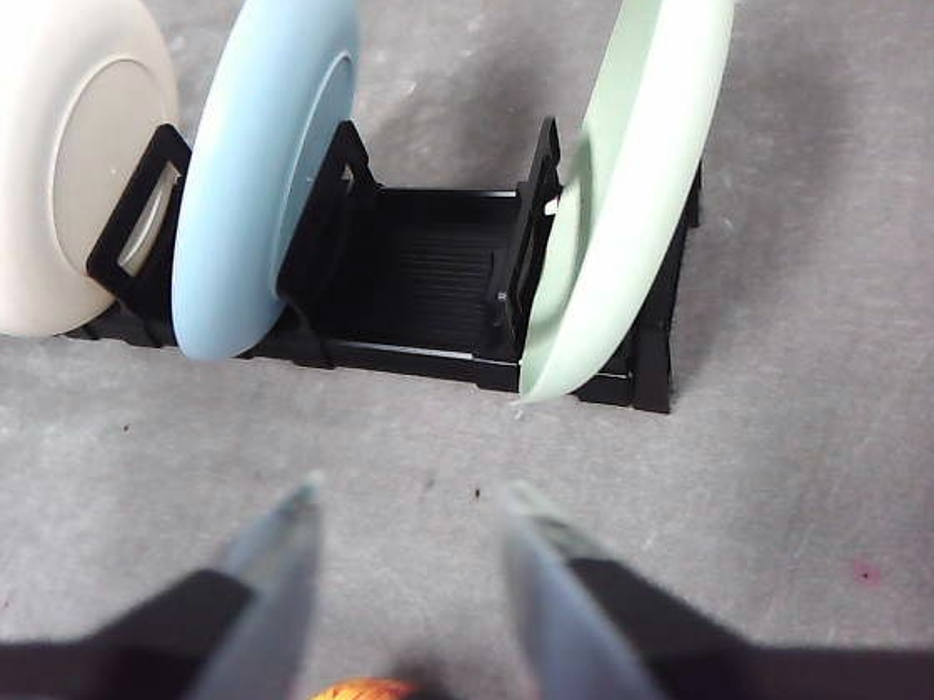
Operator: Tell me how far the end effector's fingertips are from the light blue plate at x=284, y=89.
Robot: Close to 198 millimetres.
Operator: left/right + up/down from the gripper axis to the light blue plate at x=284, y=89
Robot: It's 47 millimetres left and 63 millimetres up.
